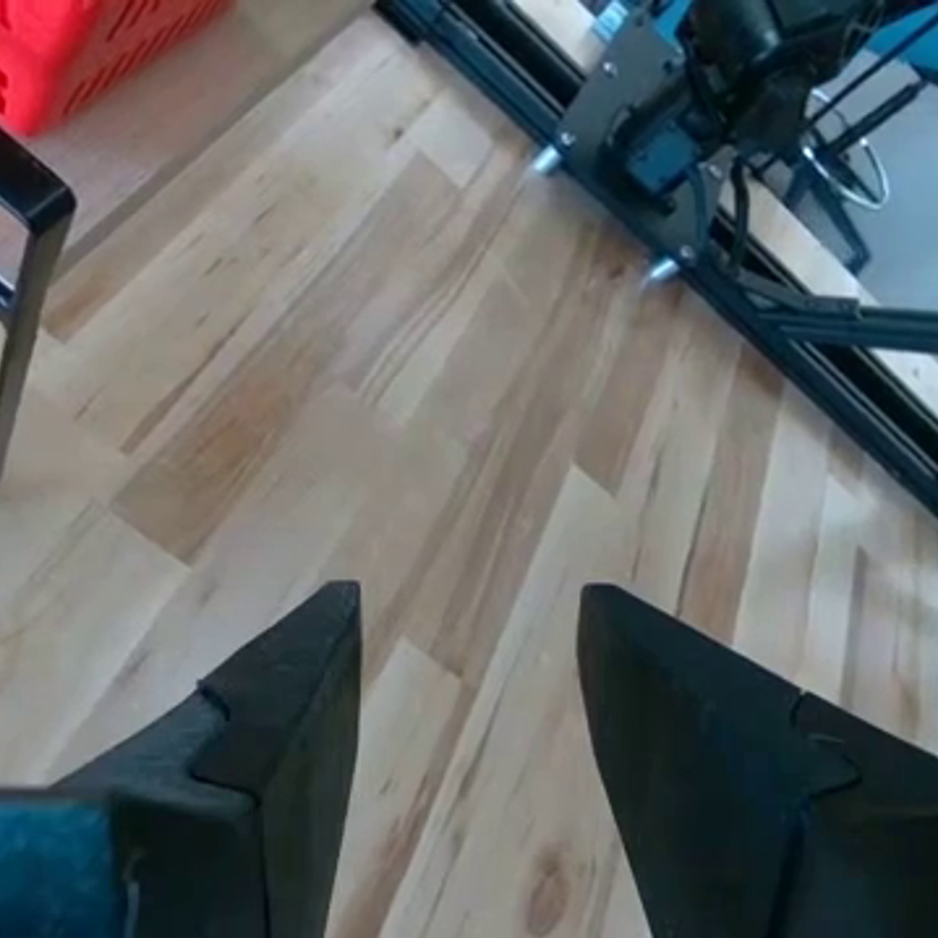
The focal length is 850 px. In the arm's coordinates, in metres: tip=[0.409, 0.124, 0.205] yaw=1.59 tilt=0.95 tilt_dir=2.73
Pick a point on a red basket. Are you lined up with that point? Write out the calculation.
Red basket: at (27, 53)
Spot straight below the gripper: (111, 806)
Error right in the picture ≈ -0.073 m
Error up in the picture ≈ 0.112 m
Picture right, in the arm's axes = (cos(yaw), sin(yaw)) = (cos(1.59), sin(1.59)) = (-0.019, 1.000)
Picture up, in the arm's axes = (-sin(yaw), cos(yaw)) = (-1.000, -0.019)
Move = error right · picture right + error up · picture up = -0.073 · (-0.019, 1.000) + 0.112 · (-1.000, -0.019) = (-0.111, -0.075) m
Target = tip + move = (0.409, 0.124) + (-0.111, -0.075) = (0.298, 0.049) m
Distance to move = √((-0.111)² + (-0.075)²) = 0.134 m
Lined up (within 0.02 m)? 0.134 ≥ 0.02, so no
